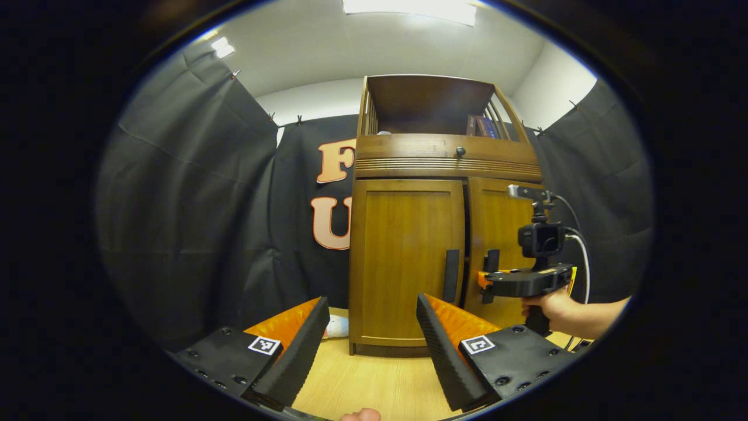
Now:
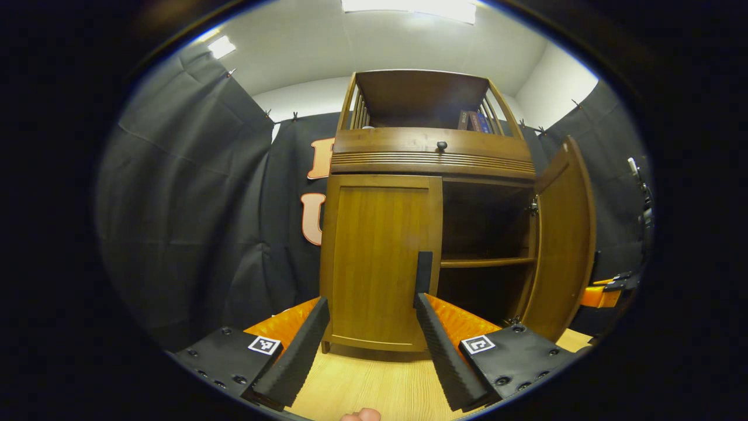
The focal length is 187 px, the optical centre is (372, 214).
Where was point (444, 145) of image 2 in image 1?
[462, 151]
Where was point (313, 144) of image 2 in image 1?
[320, 147]
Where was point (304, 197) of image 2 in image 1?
[314, 202]
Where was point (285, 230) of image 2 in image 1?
[295, 235]
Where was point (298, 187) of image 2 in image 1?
[307, 191]
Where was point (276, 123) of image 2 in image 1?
[280, 126]
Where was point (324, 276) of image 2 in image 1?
[354, 278]
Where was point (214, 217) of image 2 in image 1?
[223, 224]
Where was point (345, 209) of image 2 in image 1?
[373, 212]
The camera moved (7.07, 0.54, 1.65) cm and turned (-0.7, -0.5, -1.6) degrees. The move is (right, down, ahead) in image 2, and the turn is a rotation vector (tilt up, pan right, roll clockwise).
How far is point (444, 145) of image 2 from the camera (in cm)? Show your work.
Same point in image 1: (462, 151)
Lens distortion: too large to triangulate
Depth by eye ≈ 40.3 cm
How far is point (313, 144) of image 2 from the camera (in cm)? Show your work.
Same point in image 1: (320, 147)
Lens distortion: too large to triangulate
Depth by eye ≈ 105.7 cm
